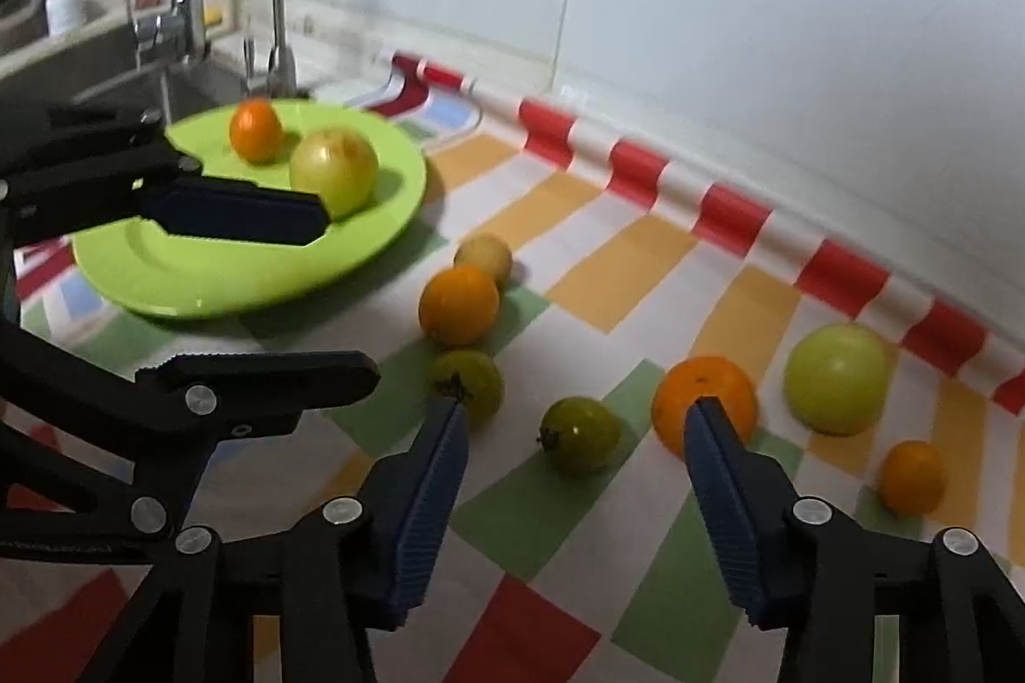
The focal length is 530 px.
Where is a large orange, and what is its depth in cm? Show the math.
Location: (460, 304)
Opposite edges: (436, 339), (482, 271)
Apparent span = sqrt((482 - 436)^2 + (339 - 271)^2) = 82 px
Actual span ≈ 3.4 cm
Depth = focal length * actual span / apparent span = 530 * 3.4 / 82 = 22.0 cm
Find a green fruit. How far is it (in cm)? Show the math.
Location: (579, 433)
Opposite edges: (542, 419), (613, 451)
Apparent span = sqrt((613 - 542)^2 + (451 - 419)^2) = 78 px
Actual span ≈ 2.7 cm
Depth = focal length * actual span / apparent span = 530 * 2.7 / 78 = 18.3 cm
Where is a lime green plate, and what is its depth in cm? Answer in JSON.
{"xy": [159, 273], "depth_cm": 20.3}
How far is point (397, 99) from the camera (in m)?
0.411
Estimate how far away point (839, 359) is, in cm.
20.4
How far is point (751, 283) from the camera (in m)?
0.291
